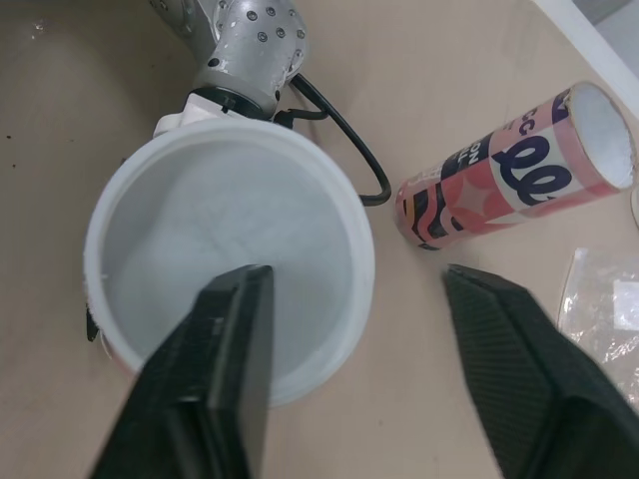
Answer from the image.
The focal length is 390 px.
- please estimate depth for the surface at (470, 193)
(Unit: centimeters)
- 26.1 cm
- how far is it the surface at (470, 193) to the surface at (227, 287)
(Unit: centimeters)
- 22.4 cm
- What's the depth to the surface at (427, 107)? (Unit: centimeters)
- 37.1 cm
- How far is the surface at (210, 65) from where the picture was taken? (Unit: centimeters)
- 20.4 cm
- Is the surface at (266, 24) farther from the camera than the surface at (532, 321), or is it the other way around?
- the surface at (266, 24)
